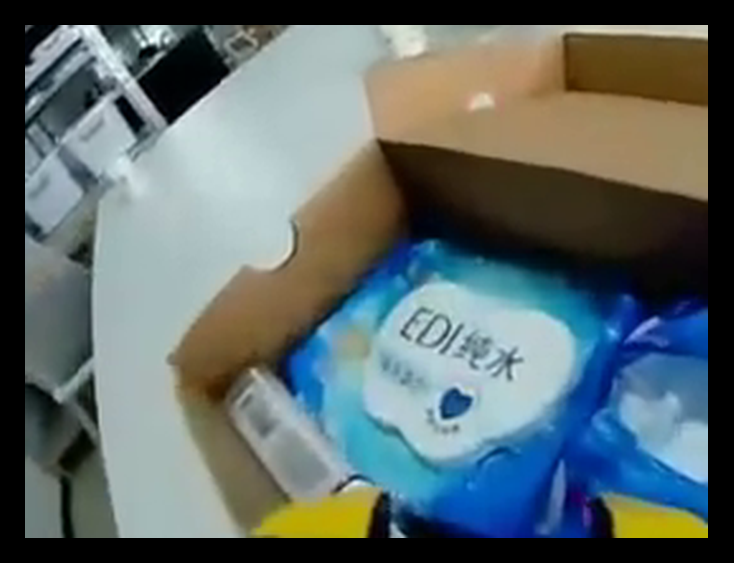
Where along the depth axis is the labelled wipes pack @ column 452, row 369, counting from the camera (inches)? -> 8.4
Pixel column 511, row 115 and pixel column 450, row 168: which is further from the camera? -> pixel column 511, row 115
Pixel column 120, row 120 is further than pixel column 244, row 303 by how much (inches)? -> 66.2
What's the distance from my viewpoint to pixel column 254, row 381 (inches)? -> 9.5
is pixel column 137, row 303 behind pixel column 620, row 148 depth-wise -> yes
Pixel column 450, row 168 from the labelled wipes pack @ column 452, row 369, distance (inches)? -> 3.3
